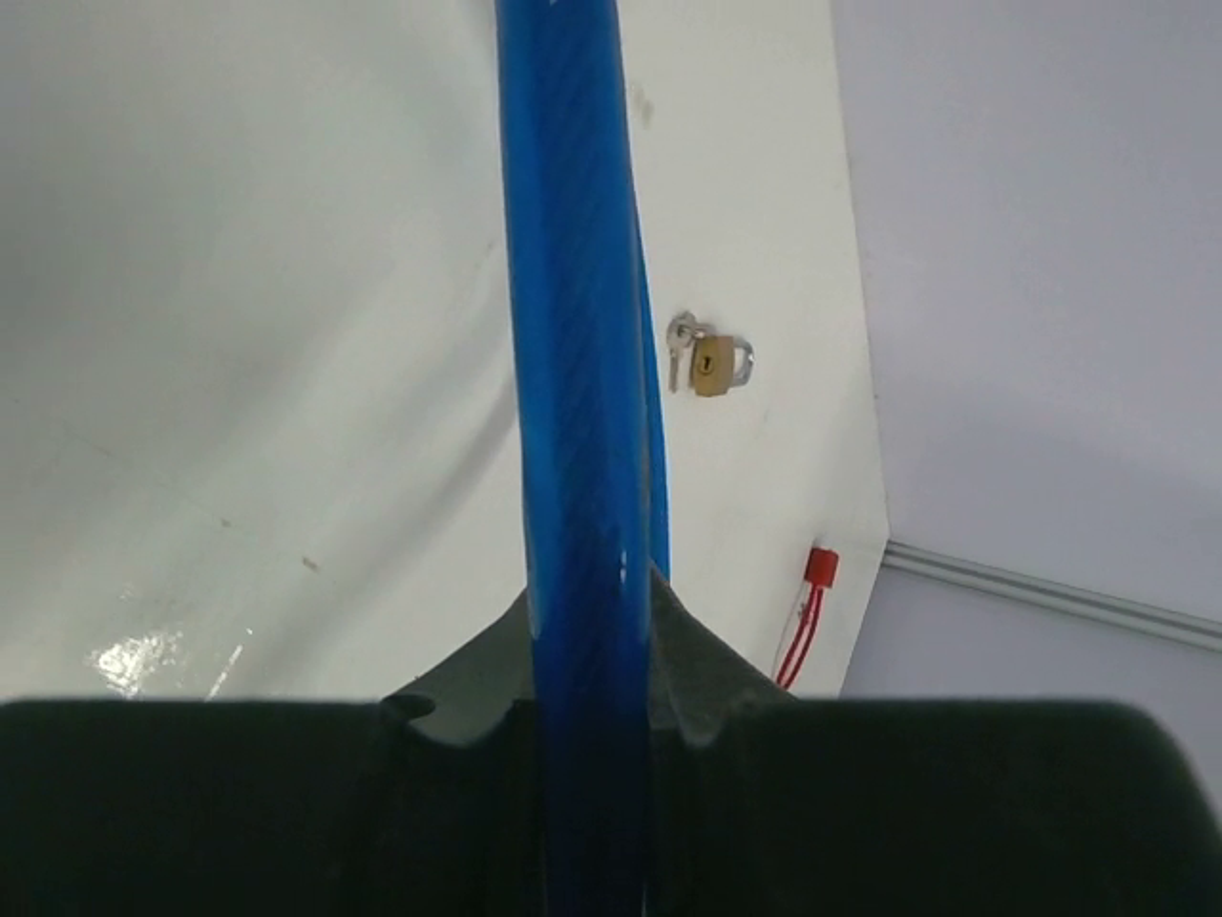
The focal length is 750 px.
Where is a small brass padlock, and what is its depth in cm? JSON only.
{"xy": [722, 358], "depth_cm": 36.3}
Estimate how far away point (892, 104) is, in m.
0.464
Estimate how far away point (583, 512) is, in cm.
6.6
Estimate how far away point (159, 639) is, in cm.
16.2
